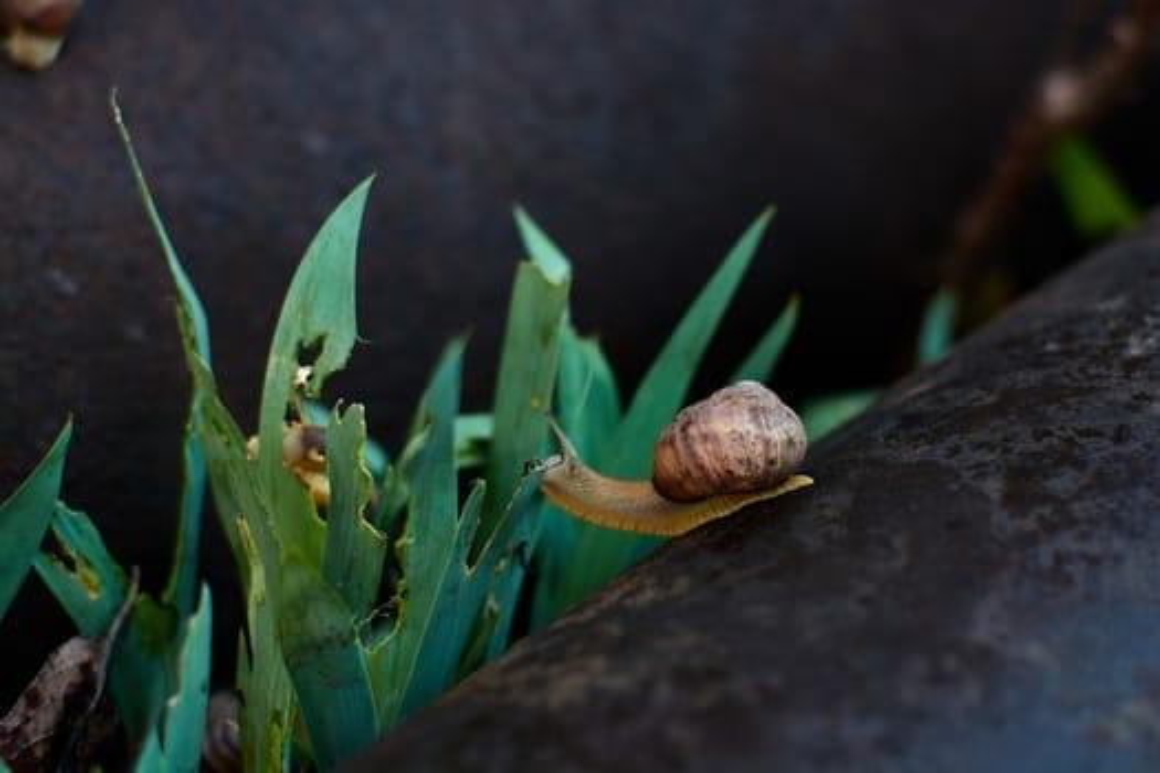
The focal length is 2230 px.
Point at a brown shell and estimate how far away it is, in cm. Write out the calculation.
Pixel: (728, 445)
Endpoints: (652, 471), (800, 420)
Size in pixels = √((800 - 652)² + (471 - 420)²) = 157 px
Physical size ≈ 3.0 cm
Depth = focal length × physical size / size in pixels = 2230 × 3.0 / 157 = 42.6 cm
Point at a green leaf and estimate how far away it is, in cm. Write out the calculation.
Pixel: (199, 352)
Endpoints: (116, 100), (186, 612)
Size in pixels = √((186 - 116)² + (612 - 100)²) = 517 px
Physical size ≈ 10.7 cm
Depth = focal length × physical size / size in pixels = 2230 × 10.7 / 517 = 46.2 cm
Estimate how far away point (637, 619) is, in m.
0.385
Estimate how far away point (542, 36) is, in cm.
57.2
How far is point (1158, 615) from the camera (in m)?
0.375
